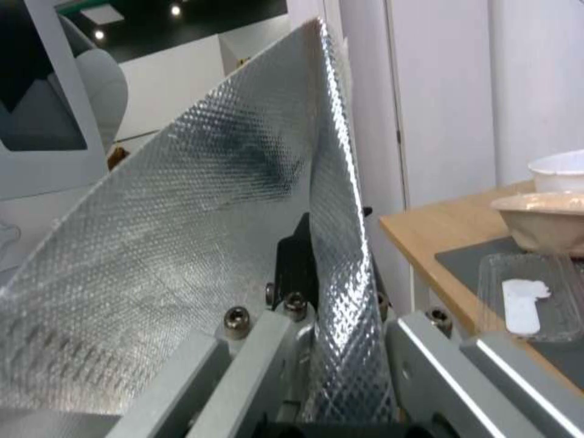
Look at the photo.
Query: Estimate the camera's range to the point at x=449, y=215.
(A) 81.7 centimetres
(B) 140.3 centimetres
Result: (A)
Query: Estimate the camera's range to the point at x=385, y=190.
(A) 209.2 centimetres
(B) 102.6 centimetres
(C) 71.9 centimetres
(D) 146.5 centimetres
Result: (D)
Query: Estimate the camera's range to the foil-lined wall at x=201, y=244.
(A) 77.7 centimetres
(B) 16.2 centimetres
(C) 170.4 centimetres
(D) 35.4 centimetres
Result: (B)
Query: Estimate the camera's range to the point at x=543, y=230.
(A) 96.2 centimetres
(B) 46.9 centimetres
(C) 67.2 centimetres
(D) 32.8 centimetres
Result: (B)
Query: Estimate the camera's range to the point at x=461, y=67.
(A) 56.6 centimetres
(B) 26.3 centimetres
(C) 121.8 centimetres
(D) 12.2 centimetres
Result: (C)
Query: Estimate the camera's range to the point at x=481, y=289.
(A) 45.4 centimetres
(B) 24.3 centimetres
(C) 158.7 centimetres
(D) 84.9 centimetres
Result: (A)
Query: distance from camera to the point at x=142, y=128?
(A) 163.1 centimetres
(B) 291.5 centimetres
Result: (B)
